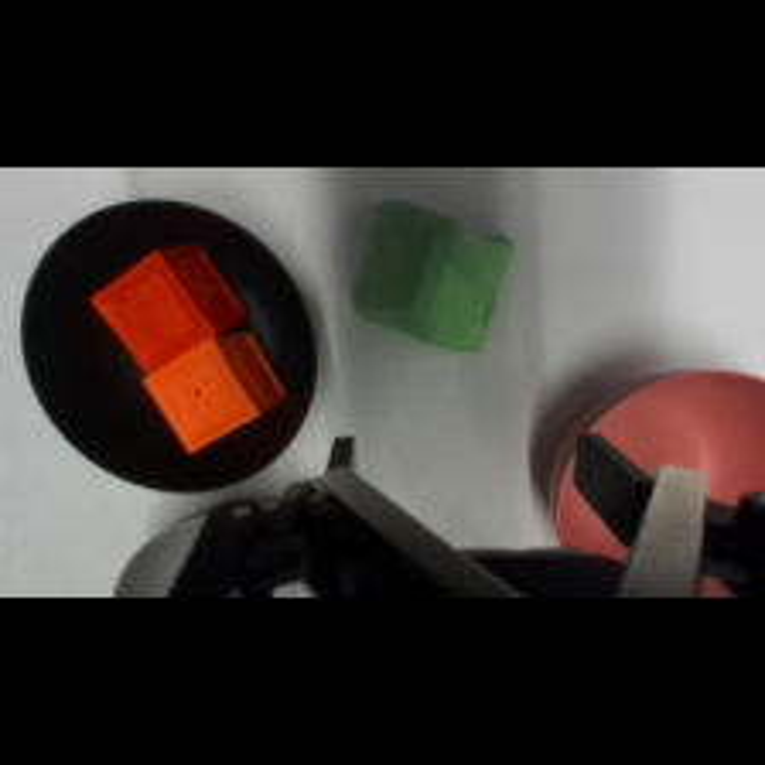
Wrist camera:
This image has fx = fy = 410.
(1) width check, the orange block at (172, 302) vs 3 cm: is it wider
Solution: Yep.
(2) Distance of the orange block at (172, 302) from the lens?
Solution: The estimated depth of the orange block at (172, 302) from the camera is 24.0 cm.
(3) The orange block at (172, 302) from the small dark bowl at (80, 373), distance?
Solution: The direct distance between the orange block at (172, 302) and the small dark bowl at (80, 373) works out to 8.8 cm.
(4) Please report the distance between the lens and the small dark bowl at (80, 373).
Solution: Looking through the camera, the small dark bowl at (80, 373) is about 26.6 cm away.
